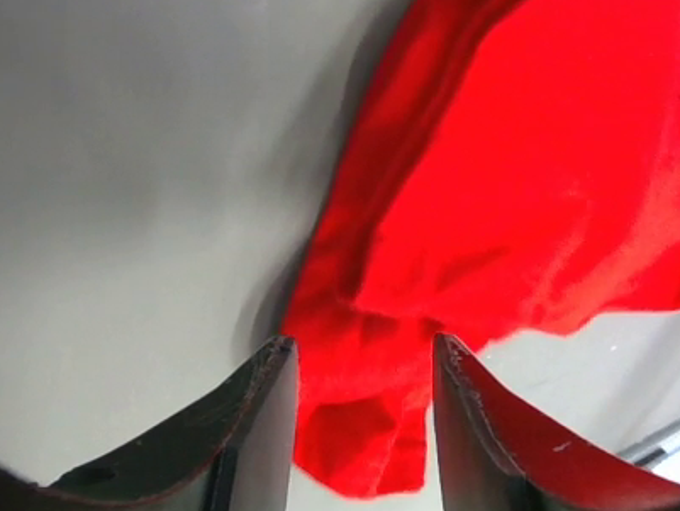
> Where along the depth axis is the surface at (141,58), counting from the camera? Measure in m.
Around 0.129 metres.
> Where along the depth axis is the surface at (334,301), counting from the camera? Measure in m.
Around 0.186 metres.
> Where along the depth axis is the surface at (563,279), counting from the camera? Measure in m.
Around 0.211 metres.
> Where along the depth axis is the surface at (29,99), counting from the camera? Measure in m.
Around 0.122 metres.
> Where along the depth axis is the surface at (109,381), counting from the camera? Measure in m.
Around 0.181 metres.
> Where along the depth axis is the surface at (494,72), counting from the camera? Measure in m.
Around 0.148 metres.
